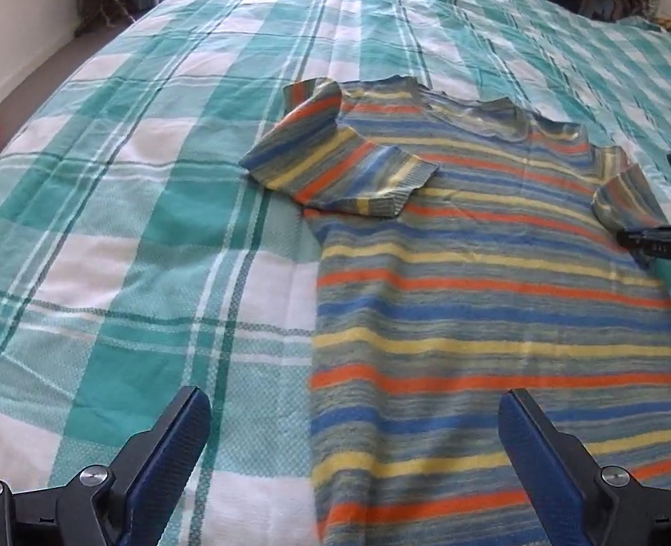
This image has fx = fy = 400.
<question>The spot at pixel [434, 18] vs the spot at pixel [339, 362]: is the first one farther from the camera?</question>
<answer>yes</answer>
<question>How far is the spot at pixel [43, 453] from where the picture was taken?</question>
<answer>16.0 centimetres</answer>
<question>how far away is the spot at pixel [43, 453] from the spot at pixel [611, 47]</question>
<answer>149.2 centimetres</answer>
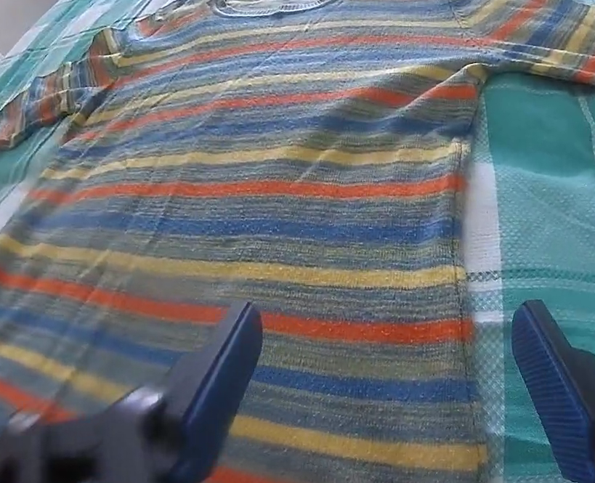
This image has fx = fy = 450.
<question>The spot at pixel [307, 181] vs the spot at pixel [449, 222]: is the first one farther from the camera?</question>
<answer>yes</answer>
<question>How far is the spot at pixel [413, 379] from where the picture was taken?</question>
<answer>16.7 centimetres</answer>
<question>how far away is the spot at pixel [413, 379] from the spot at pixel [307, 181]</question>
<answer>12.1 centimetres</answer>
